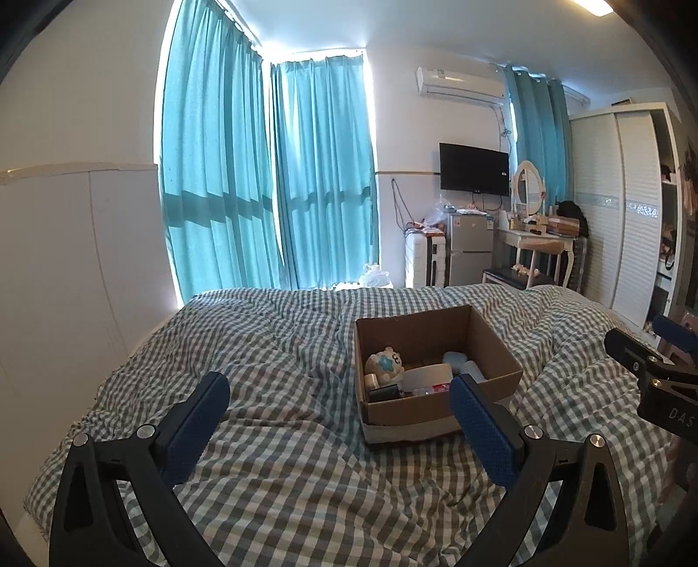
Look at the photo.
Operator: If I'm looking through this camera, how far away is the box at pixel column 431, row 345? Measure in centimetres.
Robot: 47.2
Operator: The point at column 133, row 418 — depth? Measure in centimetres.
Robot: 34.9
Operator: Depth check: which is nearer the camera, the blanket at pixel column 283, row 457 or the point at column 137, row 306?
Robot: blanket at pixel column 283, row 457
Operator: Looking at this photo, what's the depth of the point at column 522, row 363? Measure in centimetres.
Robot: 39.7
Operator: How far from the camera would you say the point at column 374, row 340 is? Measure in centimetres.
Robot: 46.2
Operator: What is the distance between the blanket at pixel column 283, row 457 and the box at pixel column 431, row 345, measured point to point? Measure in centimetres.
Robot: 33.7
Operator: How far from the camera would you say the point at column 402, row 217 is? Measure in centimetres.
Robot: 230.3
